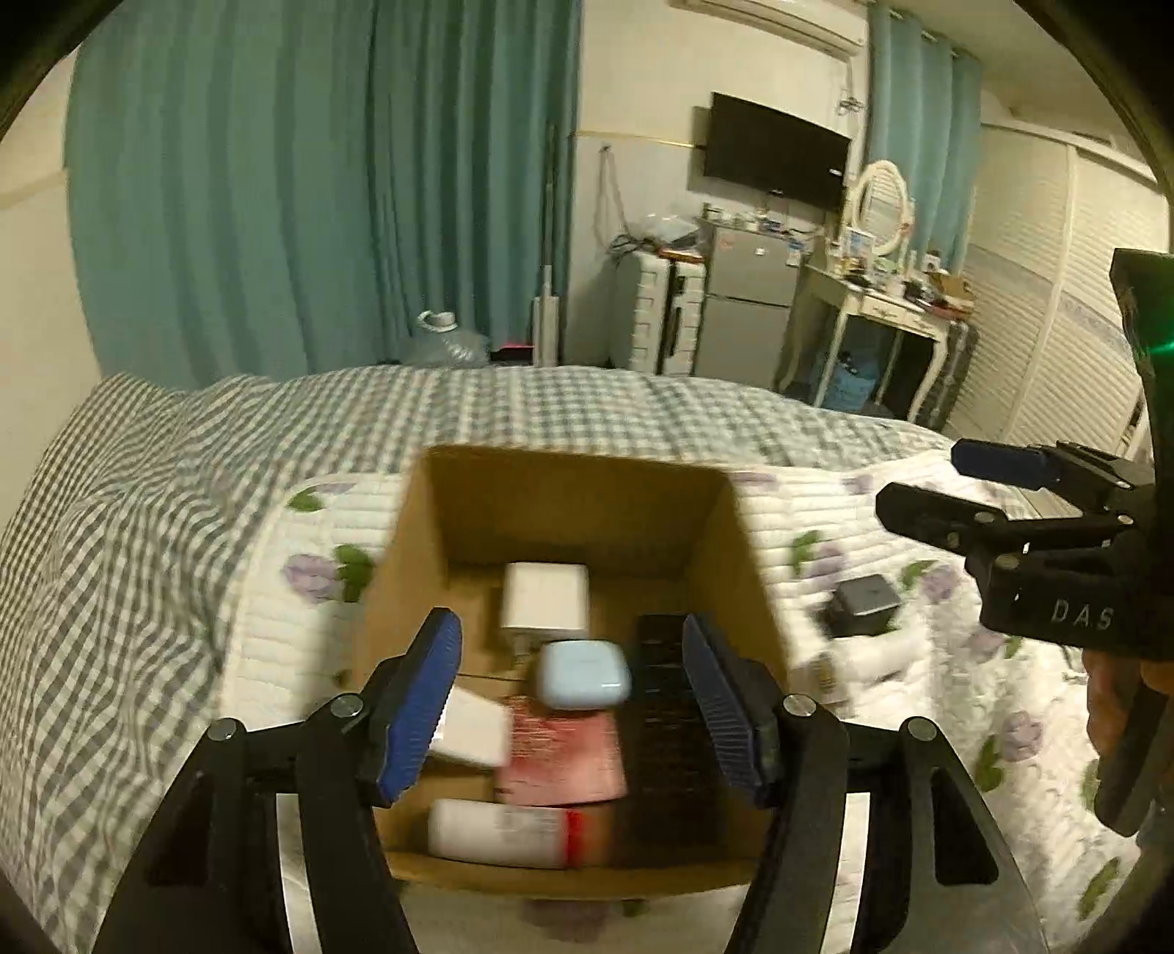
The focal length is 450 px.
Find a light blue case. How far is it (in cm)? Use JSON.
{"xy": [584, 674], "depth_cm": 24.6}
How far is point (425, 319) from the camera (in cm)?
141.4
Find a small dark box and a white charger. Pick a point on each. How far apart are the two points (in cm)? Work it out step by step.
Small dark box: pixel (863, 602), depth: about 30.4 cm
White charger: pixel (545, 599), depth: about 27.8 cm
Difference across the image: about 25.3 cm
Depth difference = 30.4 - 27.8 = 2.6 cm
Distance = sqrt(difference across the image^2 + depth difference^2) = sqrt(25.3^2 + 2.6^2) = 25.4 cm
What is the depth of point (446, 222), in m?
1.721
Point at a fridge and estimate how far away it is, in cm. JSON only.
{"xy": [745, 309], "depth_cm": 162.7}
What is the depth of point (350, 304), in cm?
158.1
